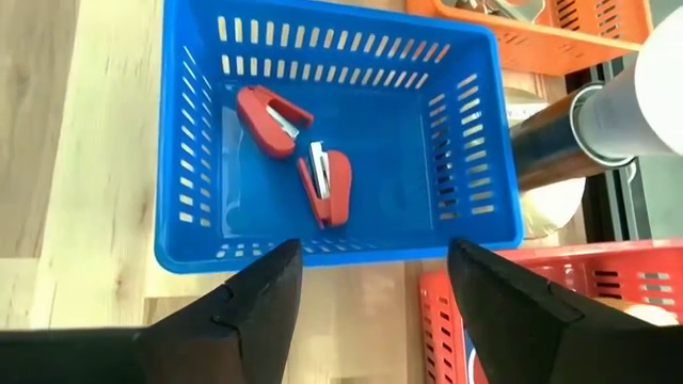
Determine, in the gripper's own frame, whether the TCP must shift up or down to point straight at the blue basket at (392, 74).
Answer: up
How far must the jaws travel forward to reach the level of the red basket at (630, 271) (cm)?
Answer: 8.1
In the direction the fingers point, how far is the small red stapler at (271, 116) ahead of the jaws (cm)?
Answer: 8.1
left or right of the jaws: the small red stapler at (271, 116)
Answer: left
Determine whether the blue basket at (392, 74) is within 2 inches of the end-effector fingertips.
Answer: No.
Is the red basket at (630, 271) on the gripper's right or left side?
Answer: right
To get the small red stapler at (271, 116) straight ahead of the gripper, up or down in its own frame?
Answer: up
